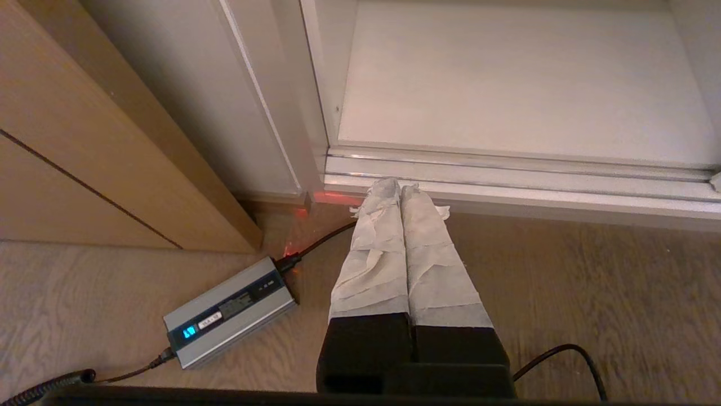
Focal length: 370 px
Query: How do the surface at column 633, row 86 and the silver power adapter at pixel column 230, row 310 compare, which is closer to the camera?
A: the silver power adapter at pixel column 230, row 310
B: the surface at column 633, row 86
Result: A
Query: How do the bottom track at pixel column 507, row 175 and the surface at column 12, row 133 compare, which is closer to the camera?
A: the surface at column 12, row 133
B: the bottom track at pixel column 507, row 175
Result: A
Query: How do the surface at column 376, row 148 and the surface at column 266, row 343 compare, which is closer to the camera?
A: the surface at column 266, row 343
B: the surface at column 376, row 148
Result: A
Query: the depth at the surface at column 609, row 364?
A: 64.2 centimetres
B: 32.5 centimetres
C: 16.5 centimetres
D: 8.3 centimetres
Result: A
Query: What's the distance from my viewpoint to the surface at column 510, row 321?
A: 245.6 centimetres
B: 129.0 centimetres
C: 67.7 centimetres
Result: C
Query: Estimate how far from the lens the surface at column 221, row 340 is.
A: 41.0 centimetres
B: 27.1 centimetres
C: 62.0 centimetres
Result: C
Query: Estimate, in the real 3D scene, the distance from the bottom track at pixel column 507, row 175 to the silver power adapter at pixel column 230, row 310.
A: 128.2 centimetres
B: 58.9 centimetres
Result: B
